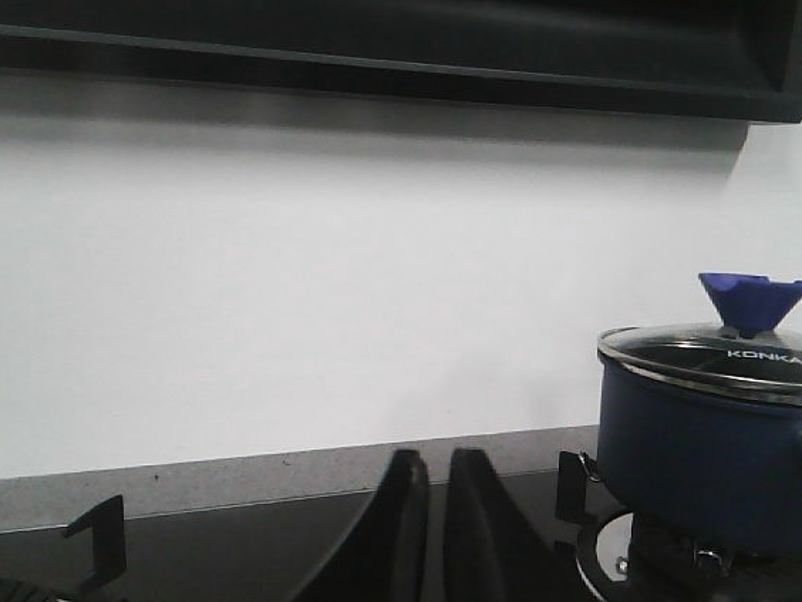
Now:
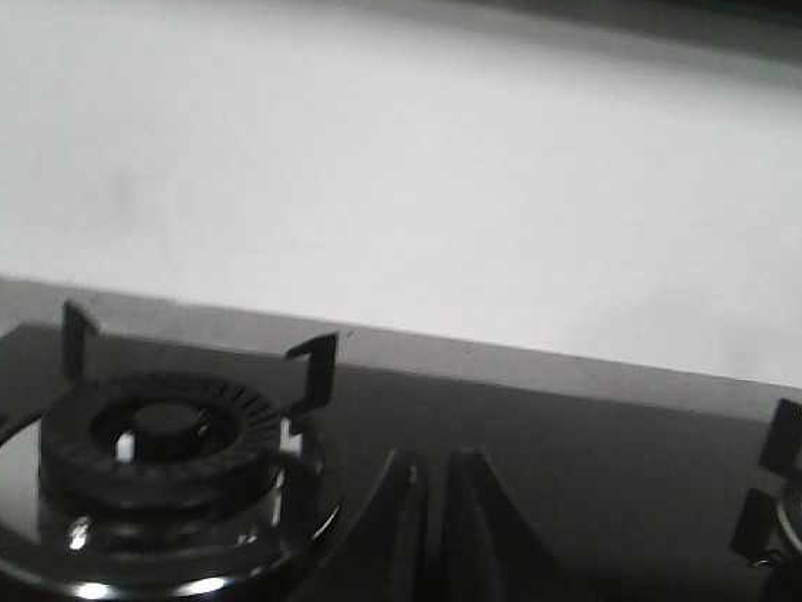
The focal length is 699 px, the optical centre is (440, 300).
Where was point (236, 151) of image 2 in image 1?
out of view
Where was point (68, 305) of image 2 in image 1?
out of view
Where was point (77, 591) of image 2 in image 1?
out of view
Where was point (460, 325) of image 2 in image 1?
[273, 440]
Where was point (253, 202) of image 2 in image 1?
[22, 366]
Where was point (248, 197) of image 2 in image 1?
[14, 361]
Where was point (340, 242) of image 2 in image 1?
[128, 386]
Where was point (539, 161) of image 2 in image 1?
[317, 269]
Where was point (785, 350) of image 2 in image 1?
[578, 393]
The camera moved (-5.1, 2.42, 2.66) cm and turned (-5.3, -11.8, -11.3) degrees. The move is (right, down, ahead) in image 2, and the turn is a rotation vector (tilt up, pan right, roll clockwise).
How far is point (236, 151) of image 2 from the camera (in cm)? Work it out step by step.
Match in image 1: out of view, so can't triangulate
Estimated depth ≈ 55.7 cm
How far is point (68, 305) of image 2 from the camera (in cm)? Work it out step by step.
Match in image 1: out of view, so can't triangulate
Estimated depth ≈ 38.9 cm
